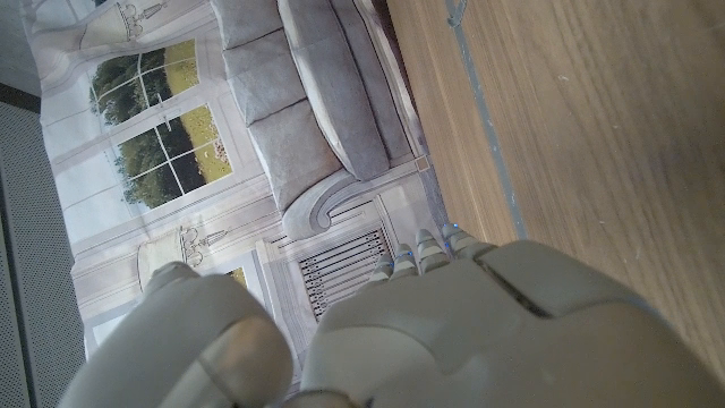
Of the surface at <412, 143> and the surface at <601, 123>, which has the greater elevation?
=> The surface at <412, 143>.
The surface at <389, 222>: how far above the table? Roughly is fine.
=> 5in.
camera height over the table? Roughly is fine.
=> 5in.
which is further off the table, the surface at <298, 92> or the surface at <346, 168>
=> The surface at <298, 92>.
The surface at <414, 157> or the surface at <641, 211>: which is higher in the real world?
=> The surface at <414, 157>.
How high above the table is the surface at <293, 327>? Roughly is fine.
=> 14in.
